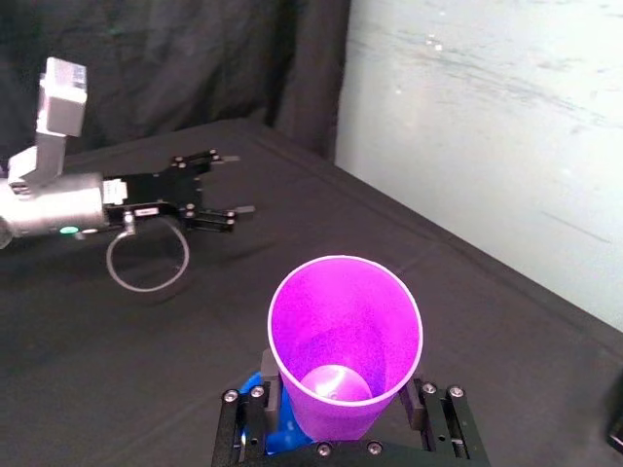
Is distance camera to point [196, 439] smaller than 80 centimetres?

Yes

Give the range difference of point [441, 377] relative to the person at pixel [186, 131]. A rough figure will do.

I can't tell, because I don't see any person.

